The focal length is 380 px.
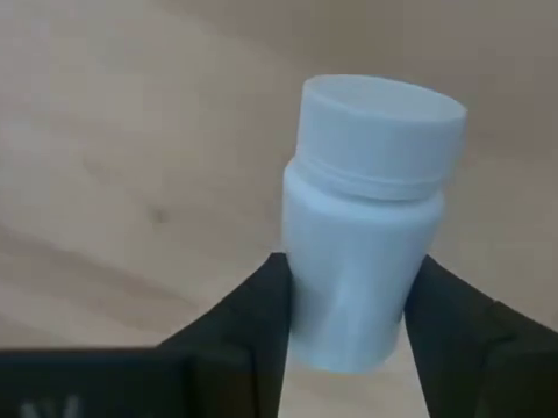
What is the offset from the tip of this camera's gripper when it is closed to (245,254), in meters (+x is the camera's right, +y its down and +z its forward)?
(-0.031, -0.001, 0.033)

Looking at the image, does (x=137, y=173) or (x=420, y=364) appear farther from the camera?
(x=137, y=173)

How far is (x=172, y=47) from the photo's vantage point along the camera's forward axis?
114mm

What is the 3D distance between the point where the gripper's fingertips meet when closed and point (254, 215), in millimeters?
41

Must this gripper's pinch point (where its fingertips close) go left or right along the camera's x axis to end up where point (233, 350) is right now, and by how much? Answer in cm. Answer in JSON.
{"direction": "left", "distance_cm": 2.6}

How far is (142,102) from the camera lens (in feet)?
0.403

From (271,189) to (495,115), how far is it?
73 millimetres

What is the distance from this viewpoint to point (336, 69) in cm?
10.8

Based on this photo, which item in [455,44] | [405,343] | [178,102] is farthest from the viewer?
[405,343]

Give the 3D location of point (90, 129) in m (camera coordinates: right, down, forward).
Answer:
(-0.062, -0.026, 0.130)

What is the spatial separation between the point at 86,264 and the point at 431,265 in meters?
0.131

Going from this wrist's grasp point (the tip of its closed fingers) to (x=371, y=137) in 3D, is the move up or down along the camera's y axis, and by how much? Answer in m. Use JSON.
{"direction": "up", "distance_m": 0.031}

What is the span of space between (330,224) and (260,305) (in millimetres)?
21

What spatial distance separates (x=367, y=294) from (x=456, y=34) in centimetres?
7.5

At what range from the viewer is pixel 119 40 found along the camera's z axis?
0.378 feet

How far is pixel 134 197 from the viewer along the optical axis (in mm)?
139

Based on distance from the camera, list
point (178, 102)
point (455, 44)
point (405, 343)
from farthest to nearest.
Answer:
point (405, 343)
point (178, 102)
point (455, 44)

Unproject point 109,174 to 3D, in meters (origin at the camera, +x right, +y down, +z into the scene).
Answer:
(-0.059, -0.012, 0.136)

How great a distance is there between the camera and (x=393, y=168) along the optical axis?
70 millimetres

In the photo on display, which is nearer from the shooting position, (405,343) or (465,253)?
(465,253)

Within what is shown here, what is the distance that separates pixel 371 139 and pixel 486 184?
68 millimetres

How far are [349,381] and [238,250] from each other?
7.9 centimetres

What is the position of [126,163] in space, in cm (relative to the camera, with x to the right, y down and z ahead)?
(-5.2, -1.6, 13.3)

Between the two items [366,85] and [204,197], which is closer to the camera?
[366,85]

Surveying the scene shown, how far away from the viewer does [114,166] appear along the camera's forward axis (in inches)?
5.29

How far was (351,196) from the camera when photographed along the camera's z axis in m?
0.075

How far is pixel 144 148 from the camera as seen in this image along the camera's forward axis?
129 mm
